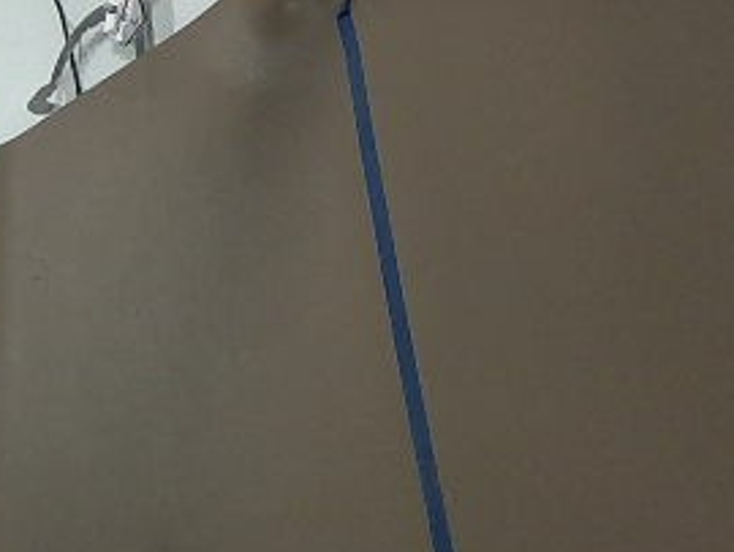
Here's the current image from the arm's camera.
Operator: Which one is deeper in the image, the surface at (539,531) or the surface at (178,392)?
Robot: surface at (178,392)
Operator: How far off is the surface at (593,479) from whoever took this picture? Measure in inches.
Robot: 21.2
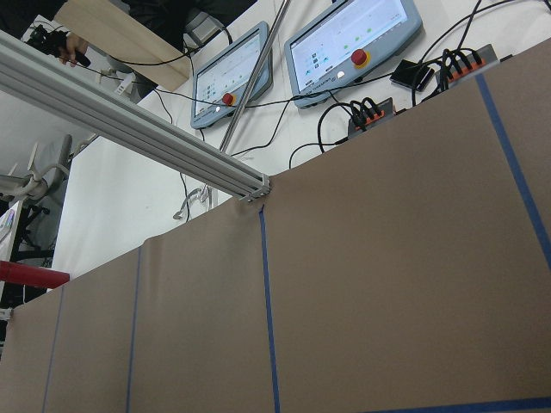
Operator: Which one is deeper in the image, the surface at (34,50) or the surface at (223,207)?
Robot: surface at (223,207)
Operator: How far off is the surface at (366,351) from whoever took this picture? Measure in inches.
Robot: 20.5
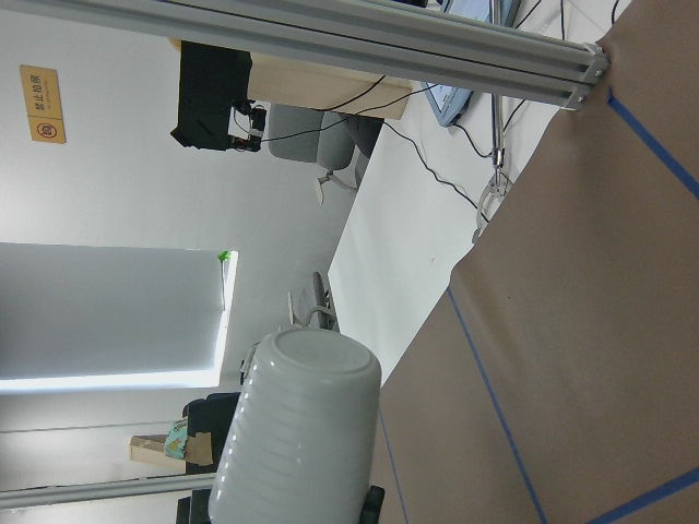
Operator: Which one is deeper in the image, the surface at (565,479) or the surface at (388,104)?
Robot: surface at (388,104)
Operator: How far off is the surface at (535,321) from whoever took this picture? Measure in inches.
Robot: 25.5
